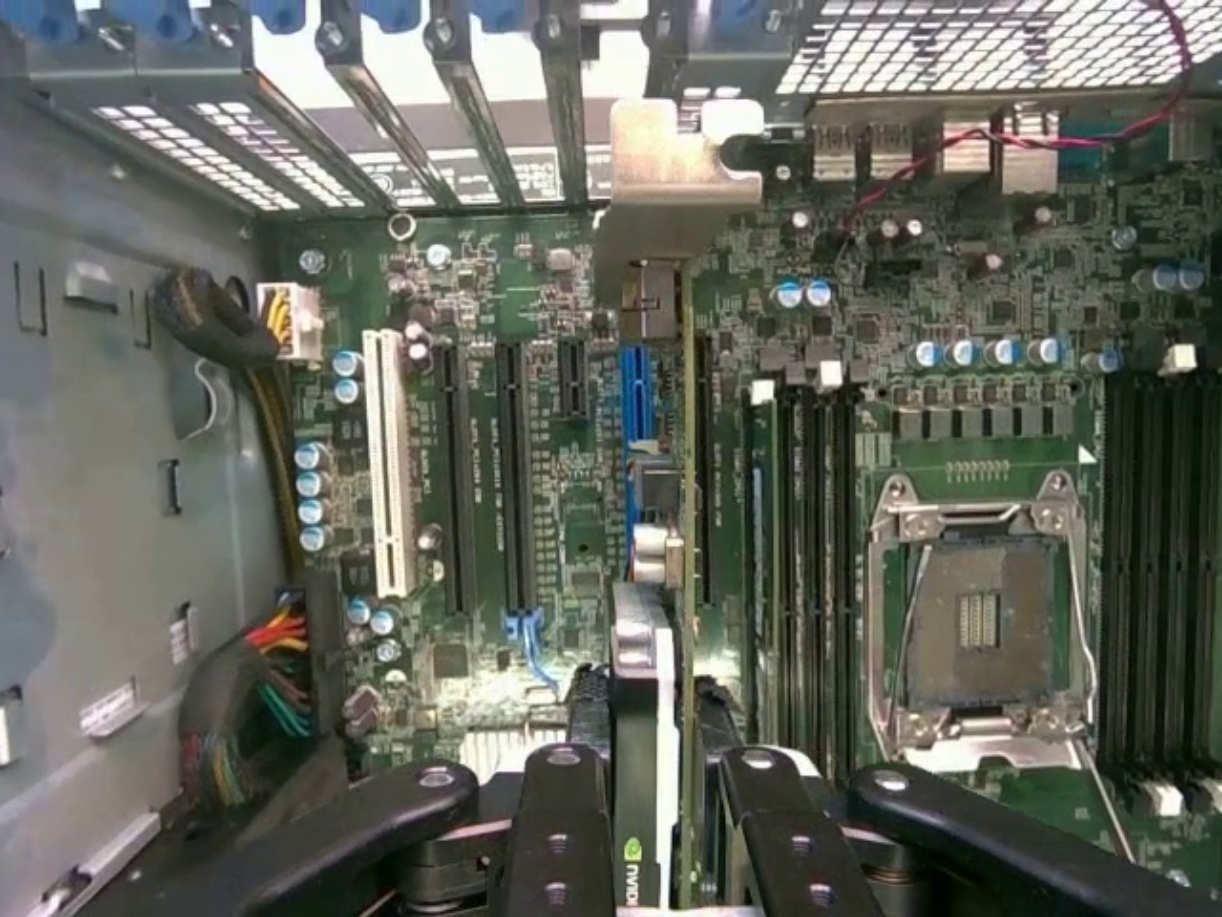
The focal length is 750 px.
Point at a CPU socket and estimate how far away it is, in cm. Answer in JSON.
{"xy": [978, 650], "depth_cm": 25.8}
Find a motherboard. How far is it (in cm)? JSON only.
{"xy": [951, 449], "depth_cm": 25.4}
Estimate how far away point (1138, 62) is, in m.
0.196
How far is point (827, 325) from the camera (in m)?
0.250
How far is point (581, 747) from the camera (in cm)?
11.2
